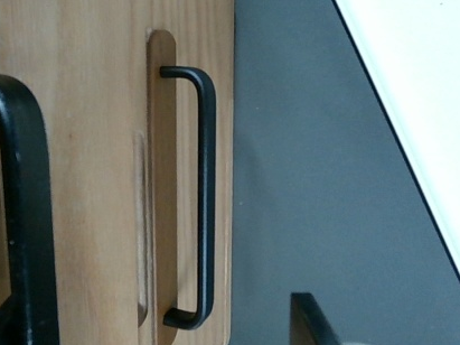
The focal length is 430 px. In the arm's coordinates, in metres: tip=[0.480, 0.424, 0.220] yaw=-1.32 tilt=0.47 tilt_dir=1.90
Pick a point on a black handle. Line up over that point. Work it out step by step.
Black handle: at (12, 106)
Spot straight below the gripper: (302, 171)
Gap right in the image ≈ -0.023 m
Gap up in the image ≈ 0.072 m
Image right, in the arm's axes = (cos(yaw), sin(yaw)) = (cos(-1.32), sin(-1.32)) = (0.248, -0.969)
Image up, in the arm's axes = (-sin(yaw), cos(yaw)) = (0.969, 0.248)
Move = gap right × image right + gap up × image up = -0.023 × (0.248, -0.969) + 0.072 × (0.969, 0.248) = (0.064, 0.040) m
Goal = tip + move = (0.480, 0.424) + (0.064, 0.040) = (0.544, 0.464) m
Distance to move = √(0.064² + 0.040²) = 0.075 m
Lined up before moving (within 0.02 m)? 0.075 ≥ 0.02, so no
